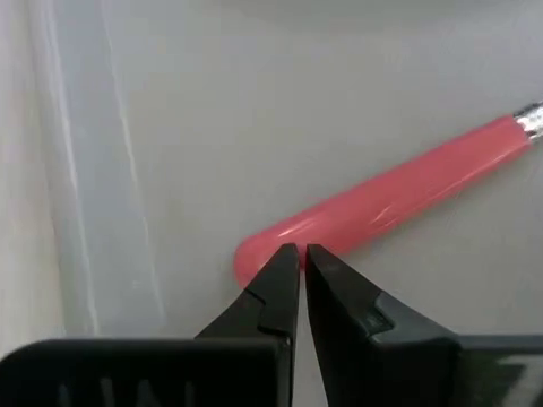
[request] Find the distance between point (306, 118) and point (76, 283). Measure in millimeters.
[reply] 105 millimeters
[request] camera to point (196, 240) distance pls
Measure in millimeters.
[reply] 129 millimeters
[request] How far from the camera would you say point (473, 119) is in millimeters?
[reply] 124 millimeters
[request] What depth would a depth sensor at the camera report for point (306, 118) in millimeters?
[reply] 134 millimeters
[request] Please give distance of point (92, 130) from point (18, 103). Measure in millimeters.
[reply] 45 millimeters
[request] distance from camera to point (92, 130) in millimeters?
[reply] 152 millimeters
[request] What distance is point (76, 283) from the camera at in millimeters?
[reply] 137 millimeters
